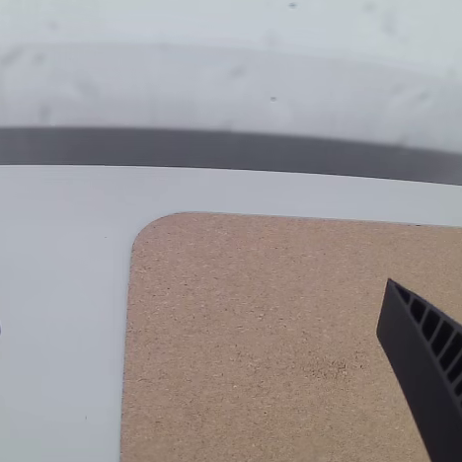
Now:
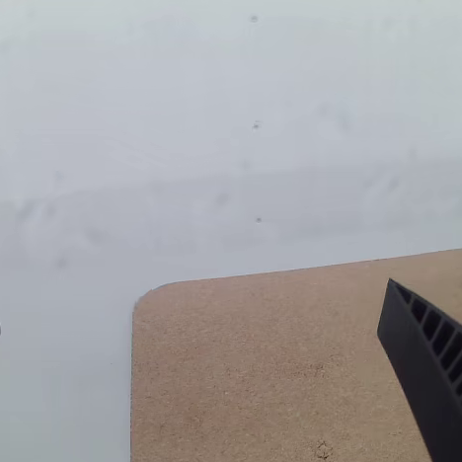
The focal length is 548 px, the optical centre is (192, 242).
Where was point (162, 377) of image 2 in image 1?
[162, 353]
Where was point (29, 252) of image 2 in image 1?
[9, 101]
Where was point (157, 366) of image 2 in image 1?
[157, 336]
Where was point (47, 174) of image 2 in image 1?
[41, 22]
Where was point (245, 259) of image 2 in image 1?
[270, 192]
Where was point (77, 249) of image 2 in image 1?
[63, 102]
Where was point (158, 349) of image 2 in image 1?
[159, 312]
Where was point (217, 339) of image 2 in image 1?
[230, 307]
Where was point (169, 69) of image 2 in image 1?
out of view
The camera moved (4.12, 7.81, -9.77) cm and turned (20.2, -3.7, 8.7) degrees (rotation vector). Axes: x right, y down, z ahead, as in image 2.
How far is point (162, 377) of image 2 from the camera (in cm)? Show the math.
Same point in image 1: (162, 353)
Lens distortion: small
Corrected for the turn = (162, 353) rotated by (-20.2, 3.7, -8.7) degrees = (232, 580)
Disparity in y = 580 - 377 = 203 px
Pixels from centre = 580 - 242 = 338 px
Depth = (focal length * move down - pixels from centre * move ahead) / disparity = (548 * 7.81 - 338 * (-9.77)) / 203 = (4279.88 - (-3302.26)) / 203 = 7582.14 / 203 = 37.4 cm
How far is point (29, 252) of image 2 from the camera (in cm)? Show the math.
Same point in image 1: (9, 101)
Lens distortion: too large to triangulate
Depth by eye: about 82.2 cm
